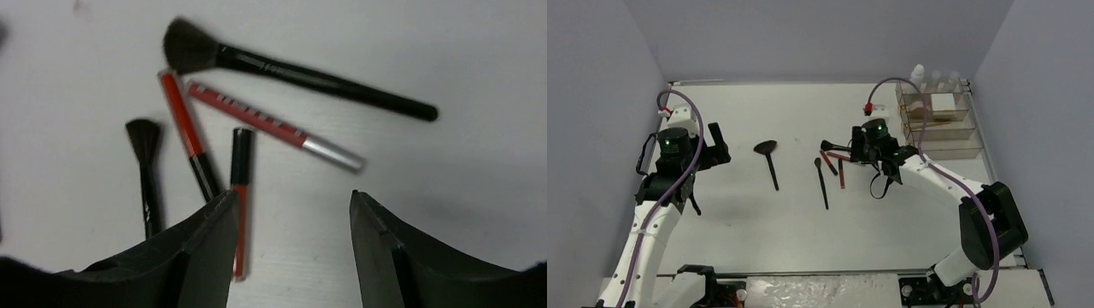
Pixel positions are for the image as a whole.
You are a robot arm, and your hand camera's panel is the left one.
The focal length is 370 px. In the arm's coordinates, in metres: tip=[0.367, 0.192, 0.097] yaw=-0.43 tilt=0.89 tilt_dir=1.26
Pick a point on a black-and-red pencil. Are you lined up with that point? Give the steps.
Black-and-red pencil: at (241, 166)
Going straight down, the gripper lands at: (317, 181)
Error right in the picture ~ -0.050 m
Error up in the picture ~ 0.011 m
Picture right, in the arm's axes = (cos(yaw), sin(yaw)) = (cos(-0.43), sin(-0.43)) = (0.909, -0.417)
Picture up, in the arm's axes = (-sin(yaw), cos(yaw)) = (0.417, 0.909)
Move = error right * picture right + error up * picture up = -0.050 * (0.909, -0.417) + 0.011 * (0.417, 0.909) = (-0.041, 0.031) m
Goal = tip + move = (0.367, 0.192) + (-0.041, 0.031) = (0.326, 0.223) m
Distance to move = sqrt((-0.041)**2 + 0.031**2) = 0.051 m
Lined up (within 0.02 m)? 0.051 >= 0.02, so no
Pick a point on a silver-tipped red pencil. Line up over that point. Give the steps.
Silver-tipped red pencil: at (270, 124)
Going straight down, the gripper lands at: (317, 181)
Error right in the picture ~ -0.031 m
Error up in the picture ~ 0.038 m
Picture right, in the arm's axes = (cos(yaw), sin(yaw)) = (cos(-0.43), sin(-0.43)) = (0.909, -0.417)
Picture up, in the arm's axes = (-sin(yaw), cos(yaw)) = (0.417, 0.909)
Move = error right * picture right + error up * picture up = -0.031 * (0.909, -0.417) + 0.038 * (0.417, 0.909) = (-0.012, 0.047) m
Goal = tip + move = (0.367, 0.192) + (-0.012, 0.047) = (0.355, 0.239) m
Distance to move = sqrt((-0.012)**2 + 0.047**2) = 0.049 m
Already lined up (within 0.02 m)? 0.049 >= 0.02, so no
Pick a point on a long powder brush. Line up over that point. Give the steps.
Long powder brush: at (296, 78)
Going straight down, the gripper lands at: (317, 181)
Error right in the picture ~ -0.012 m
Error up in the picture ~ 0.068 m
Picture right, in the arm's axes = (cos(yaw), sin(yaw)) = (cos(-0.43), sin(-0.43)) = (0.909, -0.417)
Picture up, in the arm's axes = (-sin(yaw), cos(yaw)) = (0.417, 0.909)
Move = error right * picture right + error up * picture up = -0.012 * (0.909, -0.417) + 0.068 * (0.417, 0.909) = (0.017, 0.067) m
Goal = tip + move = (0.367, 0.192) + (0.017, 0.067) = (0.384, 0.259) m
Distance to move = sqrt(0.017**2 + 0.067**2) = 0.069 m
Already lined up (within 0.02 m)? 0.069 >= 0.02, so no
